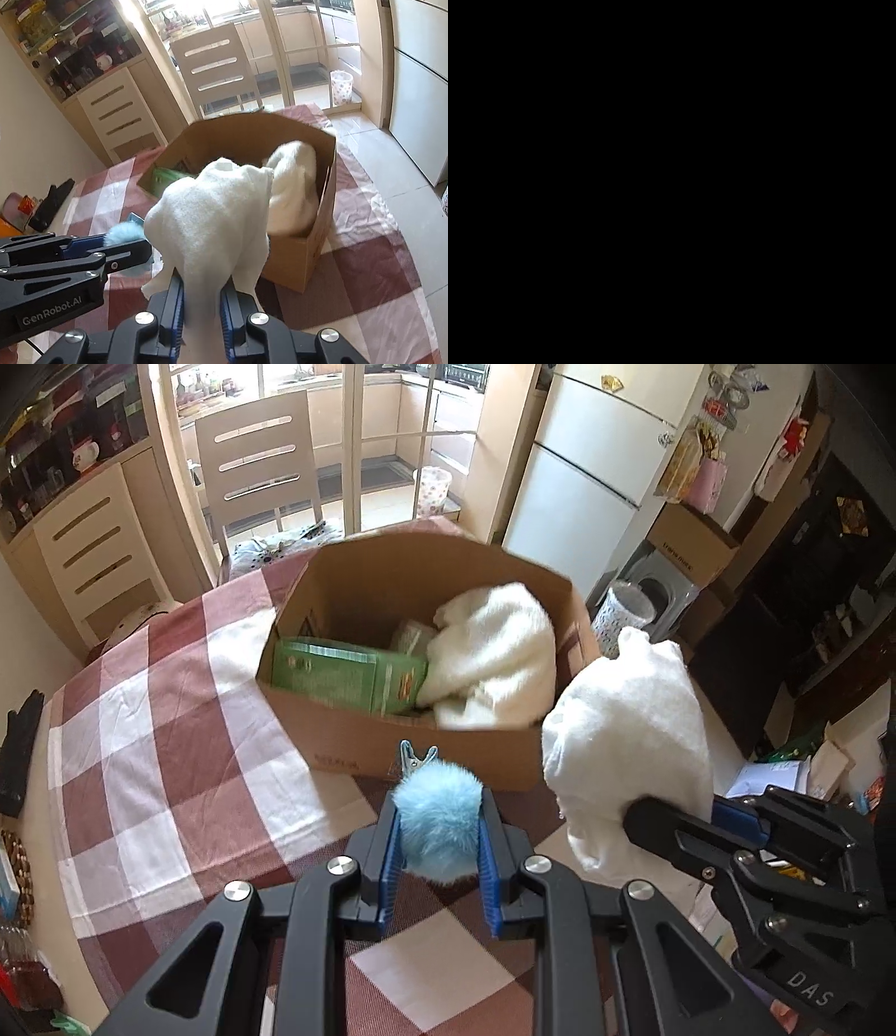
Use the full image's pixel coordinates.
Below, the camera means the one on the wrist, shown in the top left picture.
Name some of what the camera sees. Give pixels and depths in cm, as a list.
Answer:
- white cloth (215, 222): 10.7 cm

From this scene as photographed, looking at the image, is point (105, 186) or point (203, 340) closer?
point (203, 340)

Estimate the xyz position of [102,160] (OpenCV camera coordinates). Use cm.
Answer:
(-80.1, -16.8, 139.5)

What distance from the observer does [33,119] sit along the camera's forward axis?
0.904 meters

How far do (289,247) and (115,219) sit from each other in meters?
0.435

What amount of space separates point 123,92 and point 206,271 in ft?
3.941

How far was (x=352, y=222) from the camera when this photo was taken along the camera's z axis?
13.07 inches

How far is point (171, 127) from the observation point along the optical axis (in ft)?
4.252

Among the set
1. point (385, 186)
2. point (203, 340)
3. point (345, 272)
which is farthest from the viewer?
point (385, 186)

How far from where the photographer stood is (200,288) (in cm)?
9.5

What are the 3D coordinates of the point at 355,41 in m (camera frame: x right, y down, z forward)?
(0.982, -1.065, 1.274)

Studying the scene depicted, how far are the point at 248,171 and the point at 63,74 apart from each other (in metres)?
1.420

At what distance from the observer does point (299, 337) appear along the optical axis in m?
0.068

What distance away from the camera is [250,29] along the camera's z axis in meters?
1.751

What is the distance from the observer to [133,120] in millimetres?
1156

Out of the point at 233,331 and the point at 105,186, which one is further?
the point at 105,186

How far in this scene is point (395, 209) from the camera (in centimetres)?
101.1

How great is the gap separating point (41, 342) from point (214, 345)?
54.1 centimetres
